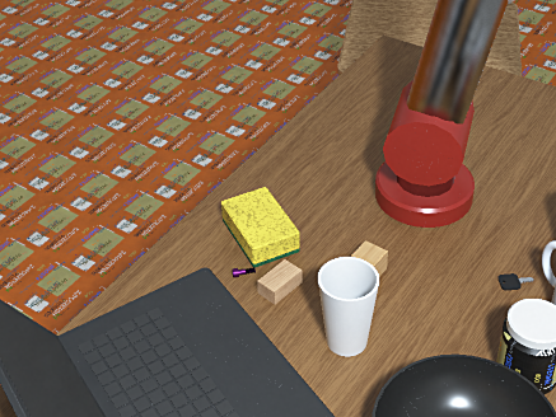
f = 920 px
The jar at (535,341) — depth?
around 101.7 cm
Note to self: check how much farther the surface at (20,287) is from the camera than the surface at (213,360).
around 124.2 cm
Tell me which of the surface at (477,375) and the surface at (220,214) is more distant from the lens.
the surface at (220,214)
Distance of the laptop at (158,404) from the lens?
around 106.5 cm
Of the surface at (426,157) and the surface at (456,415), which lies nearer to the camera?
the surface at (456,415)
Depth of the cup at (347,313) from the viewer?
around 106.5 cm
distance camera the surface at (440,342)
around 114.1 cm
